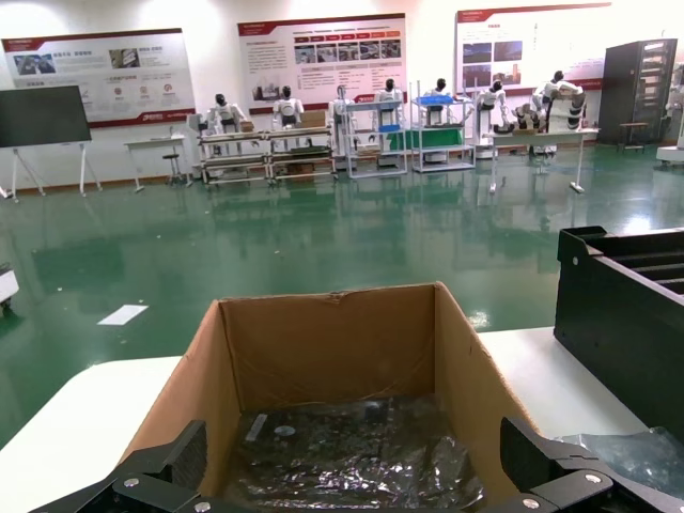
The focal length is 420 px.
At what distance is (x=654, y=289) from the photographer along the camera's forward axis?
0.408 metres

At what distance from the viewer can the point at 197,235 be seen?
4337 mm

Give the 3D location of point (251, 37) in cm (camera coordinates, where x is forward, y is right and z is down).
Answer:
(648.6, -136.2, -337.2)

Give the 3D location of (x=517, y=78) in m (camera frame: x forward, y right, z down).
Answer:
(6.713, 2.882, -2.839)

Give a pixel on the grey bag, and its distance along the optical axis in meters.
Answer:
(630, 454), 0.409 meters

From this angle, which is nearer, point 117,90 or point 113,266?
point 113,266

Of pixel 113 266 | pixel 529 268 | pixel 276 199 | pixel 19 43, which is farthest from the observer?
pixel 19 43

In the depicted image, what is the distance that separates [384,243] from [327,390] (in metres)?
3.296

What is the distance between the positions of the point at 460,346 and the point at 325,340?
150 millimetres

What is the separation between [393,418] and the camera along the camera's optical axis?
0.446 m

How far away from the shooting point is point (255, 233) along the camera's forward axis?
13.925ft

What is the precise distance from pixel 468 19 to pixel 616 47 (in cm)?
222.5

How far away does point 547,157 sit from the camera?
657.6 cm

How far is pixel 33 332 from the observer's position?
2.655 meters

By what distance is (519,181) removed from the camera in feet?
18.148

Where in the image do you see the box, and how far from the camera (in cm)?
[320,343], 45.9 cm

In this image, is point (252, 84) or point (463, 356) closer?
point (463, 356)

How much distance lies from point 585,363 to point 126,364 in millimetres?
638

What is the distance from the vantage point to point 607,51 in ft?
21.063
